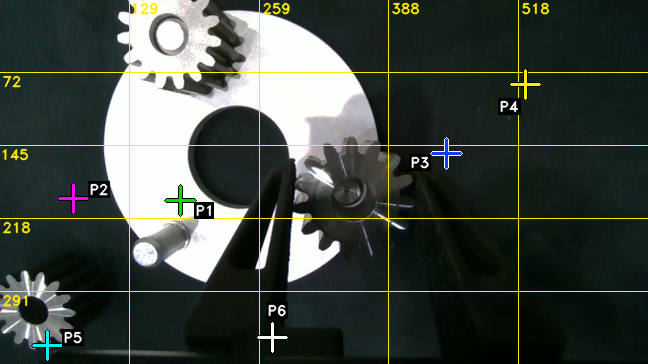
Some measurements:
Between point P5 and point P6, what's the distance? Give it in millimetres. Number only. 173
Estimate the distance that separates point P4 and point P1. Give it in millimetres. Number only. 178
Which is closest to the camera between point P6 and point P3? point P6
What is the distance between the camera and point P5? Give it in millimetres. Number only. 164
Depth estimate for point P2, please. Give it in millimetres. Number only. 174
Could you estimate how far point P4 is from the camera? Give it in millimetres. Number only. 157
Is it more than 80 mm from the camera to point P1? Yes.
